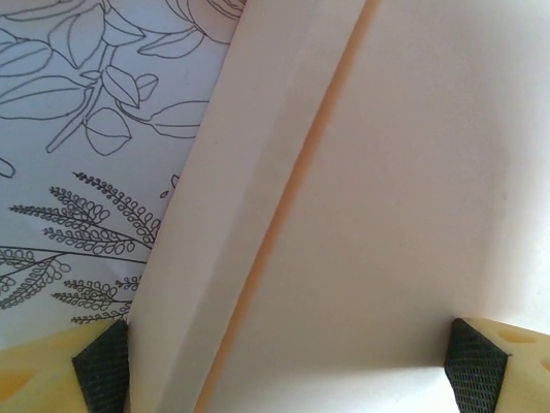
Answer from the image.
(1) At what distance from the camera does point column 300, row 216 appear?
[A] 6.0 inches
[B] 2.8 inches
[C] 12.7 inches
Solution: [B] 2.8 inches
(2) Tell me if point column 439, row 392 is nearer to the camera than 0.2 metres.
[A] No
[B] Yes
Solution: [B] Yes
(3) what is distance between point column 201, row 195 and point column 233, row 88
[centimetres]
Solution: 2.2 centimetres
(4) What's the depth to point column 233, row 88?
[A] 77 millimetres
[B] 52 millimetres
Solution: [A] 77 millimetres
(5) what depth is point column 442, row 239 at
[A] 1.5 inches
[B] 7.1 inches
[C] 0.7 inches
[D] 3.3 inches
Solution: [D] 3.3 inches
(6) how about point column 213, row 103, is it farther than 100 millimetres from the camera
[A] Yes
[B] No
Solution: [B] No
